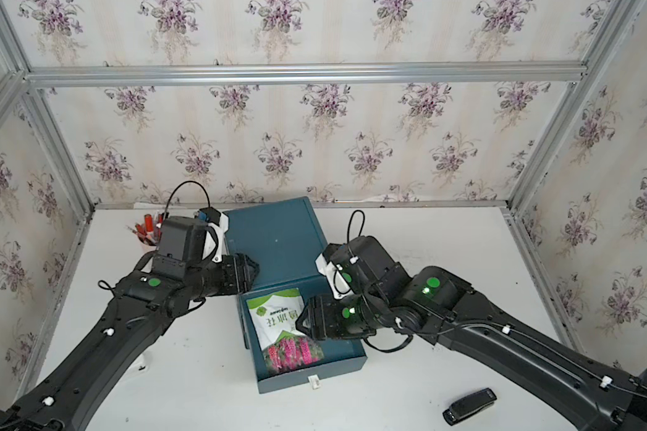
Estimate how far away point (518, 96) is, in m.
1.040
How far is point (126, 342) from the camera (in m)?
0.510
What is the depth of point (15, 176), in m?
0.956
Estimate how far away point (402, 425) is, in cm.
86.1
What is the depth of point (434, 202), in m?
1.262
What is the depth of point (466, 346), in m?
0.501
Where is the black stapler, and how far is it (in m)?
(477, 401), 0.837 m
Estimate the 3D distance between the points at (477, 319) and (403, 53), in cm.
67.3
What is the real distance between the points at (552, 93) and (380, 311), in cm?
78.8
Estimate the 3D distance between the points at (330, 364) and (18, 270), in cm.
70.6
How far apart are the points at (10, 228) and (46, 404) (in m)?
0.644
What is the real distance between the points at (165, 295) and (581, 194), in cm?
95.1
